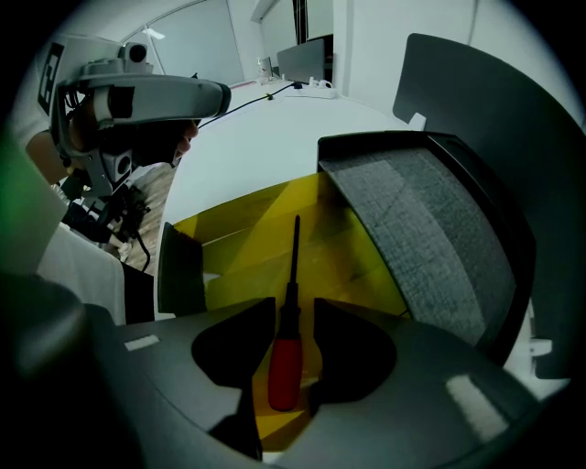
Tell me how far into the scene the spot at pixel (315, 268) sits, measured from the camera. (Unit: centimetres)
Somewhere near 12.5 cm.
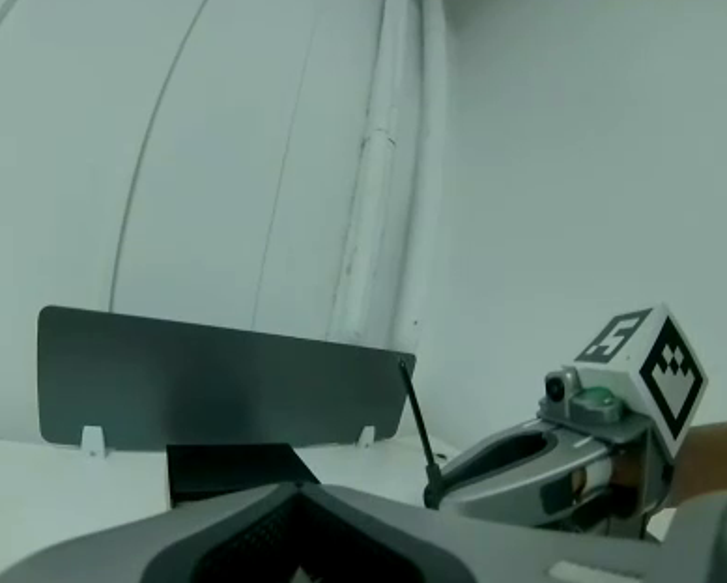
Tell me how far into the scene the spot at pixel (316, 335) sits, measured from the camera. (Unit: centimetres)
Somewhere near 70.8 cm.
